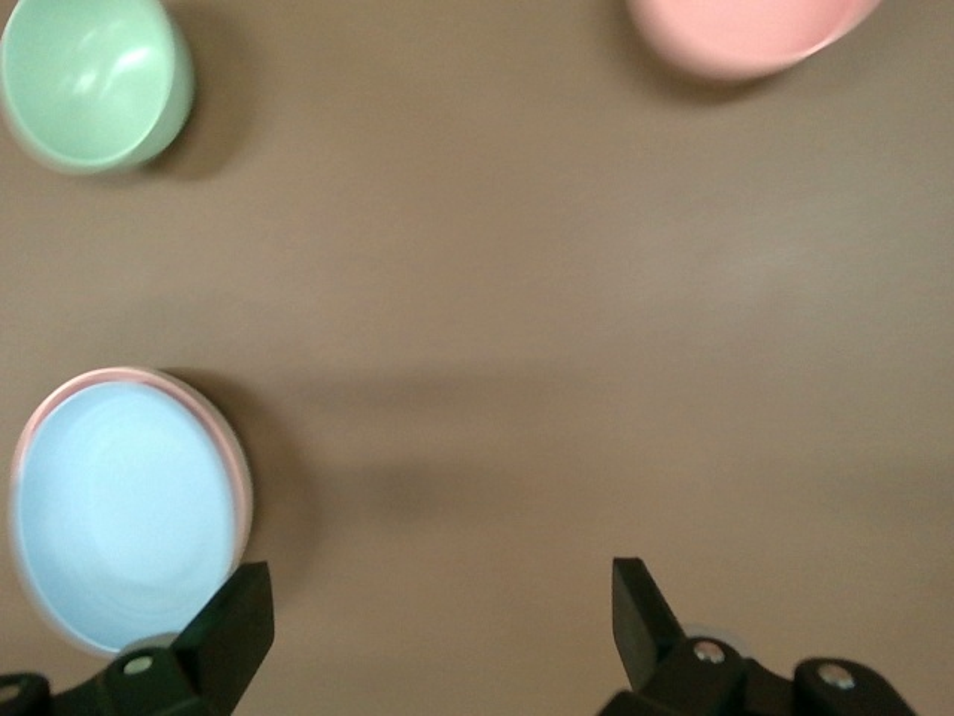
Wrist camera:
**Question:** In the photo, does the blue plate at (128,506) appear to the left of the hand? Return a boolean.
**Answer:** True

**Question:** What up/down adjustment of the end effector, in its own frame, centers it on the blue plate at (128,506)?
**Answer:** It's 80 millimeters down.

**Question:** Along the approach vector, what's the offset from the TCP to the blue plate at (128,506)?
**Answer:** About 260 millimeters along the axis.

